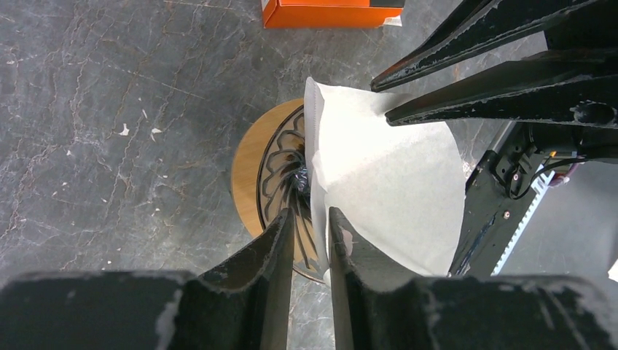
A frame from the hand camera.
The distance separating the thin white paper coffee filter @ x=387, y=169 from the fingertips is 4 cm.
